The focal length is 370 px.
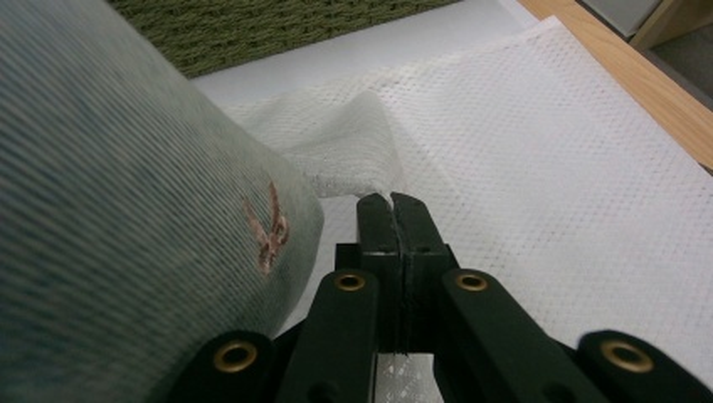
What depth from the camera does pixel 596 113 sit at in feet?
1.009

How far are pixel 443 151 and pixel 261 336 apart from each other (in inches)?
9.66

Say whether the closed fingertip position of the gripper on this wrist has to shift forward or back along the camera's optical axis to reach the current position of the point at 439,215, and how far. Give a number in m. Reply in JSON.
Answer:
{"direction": "forward", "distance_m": 0.145}

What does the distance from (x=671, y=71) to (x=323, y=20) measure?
1503mm

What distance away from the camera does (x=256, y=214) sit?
101 mm

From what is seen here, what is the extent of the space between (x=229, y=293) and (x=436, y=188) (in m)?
0.200

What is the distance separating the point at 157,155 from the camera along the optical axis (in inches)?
2.93

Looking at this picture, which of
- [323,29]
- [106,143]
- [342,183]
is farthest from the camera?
[323,29]

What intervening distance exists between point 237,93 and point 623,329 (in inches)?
12.74

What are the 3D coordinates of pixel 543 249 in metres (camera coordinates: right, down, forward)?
(0.129, 0.033, 0.249)

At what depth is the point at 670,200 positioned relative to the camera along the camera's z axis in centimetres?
27.1

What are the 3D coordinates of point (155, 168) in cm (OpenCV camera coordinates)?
(-4.1, -0.7, 7.4)

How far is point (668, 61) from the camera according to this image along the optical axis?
51.02 inches

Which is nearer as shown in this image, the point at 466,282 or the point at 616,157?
the point at 466,282

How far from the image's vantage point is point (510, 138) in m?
0.293

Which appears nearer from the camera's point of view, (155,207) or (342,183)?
(155,207)

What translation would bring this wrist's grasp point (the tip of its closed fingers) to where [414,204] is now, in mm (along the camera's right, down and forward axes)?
(9, -6, 1)

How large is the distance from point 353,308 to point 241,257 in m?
0.042

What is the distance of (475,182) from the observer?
0.891ft

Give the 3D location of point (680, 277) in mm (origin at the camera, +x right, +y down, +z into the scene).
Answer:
(217, 52, 243)

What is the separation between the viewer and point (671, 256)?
0.821 ft

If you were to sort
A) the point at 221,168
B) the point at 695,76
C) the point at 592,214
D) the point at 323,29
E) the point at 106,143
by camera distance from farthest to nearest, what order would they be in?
the point at 695,76
the point at 323,29
the point at 592,214
the point at 221,168
the point at 106,143

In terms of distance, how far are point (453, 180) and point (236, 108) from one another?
0.181 meters

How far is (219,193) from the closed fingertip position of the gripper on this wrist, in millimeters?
49

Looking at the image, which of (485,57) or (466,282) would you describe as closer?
(466,282)

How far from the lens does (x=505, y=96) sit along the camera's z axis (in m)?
0.315

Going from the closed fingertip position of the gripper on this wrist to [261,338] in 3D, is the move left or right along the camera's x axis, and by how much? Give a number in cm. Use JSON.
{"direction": "left", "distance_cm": 2.5}
